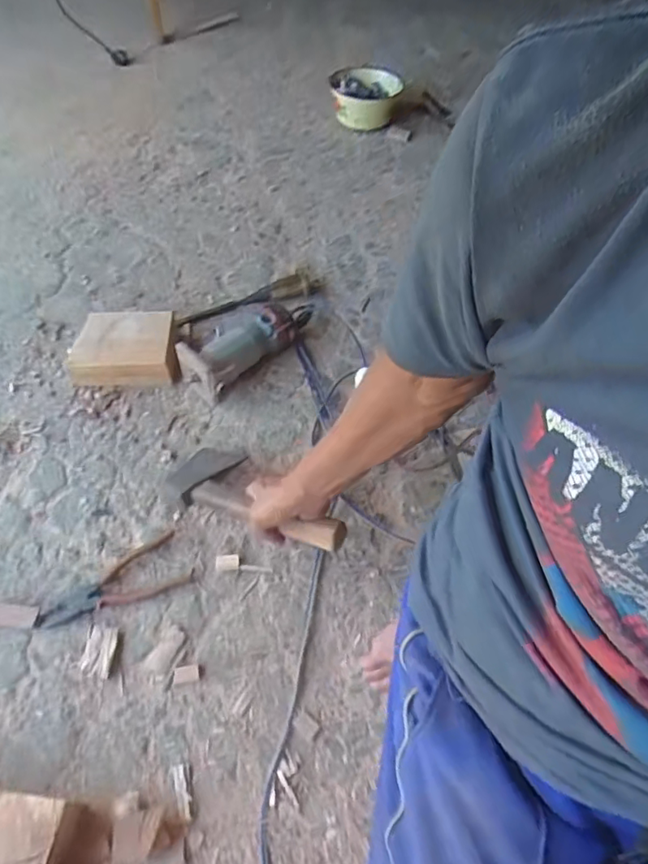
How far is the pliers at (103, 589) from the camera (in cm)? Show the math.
Edges: (34, 626), (174, 531)
Real size across the view ≈ 23.1 cm
Apparent size = √((174 − 34)² + (626 − 531)²) = 169 px
Focal length ≈ 560 px
Depth = focal length × real size ÷ apparent size = 560 × 23.1 ÷ 169 = 76.5 cm
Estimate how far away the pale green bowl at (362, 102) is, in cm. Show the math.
Edges: (329, 86), (405, 86)
Real size across the view ≈ 20.0 cm
Apparent size = 405 − 329 = 76 px
Depth = focal length × real size ÷ apparent size = 560 × 20.0 ÷ 76 = 147.4 cm
